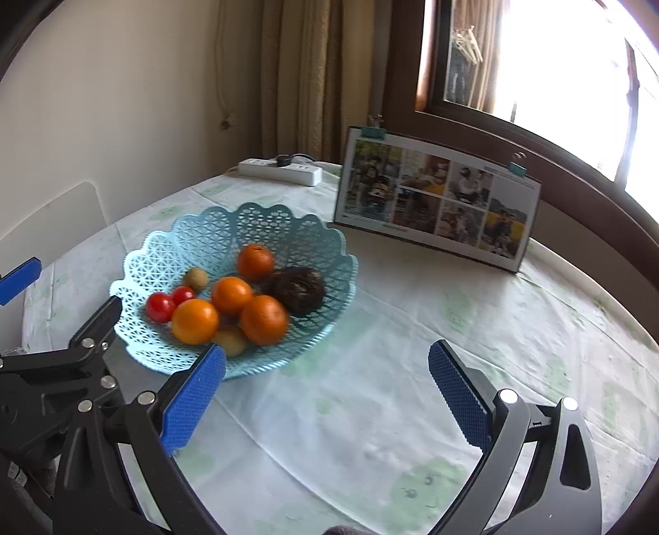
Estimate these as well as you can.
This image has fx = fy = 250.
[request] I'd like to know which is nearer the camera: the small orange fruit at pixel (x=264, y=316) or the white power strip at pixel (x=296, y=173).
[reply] the small orange fruit
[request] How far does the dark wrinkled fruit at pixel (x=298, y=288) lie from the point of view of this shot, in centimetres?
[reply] 19cm
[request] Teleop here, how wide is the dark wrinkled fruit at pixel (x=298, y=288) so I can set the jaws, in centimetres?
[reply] 4cm
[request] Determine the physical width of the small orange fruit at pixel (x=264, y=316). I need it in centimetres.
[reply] 4cm
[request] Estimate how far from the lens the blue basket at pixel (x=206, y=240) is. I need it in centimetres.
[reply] 27cm
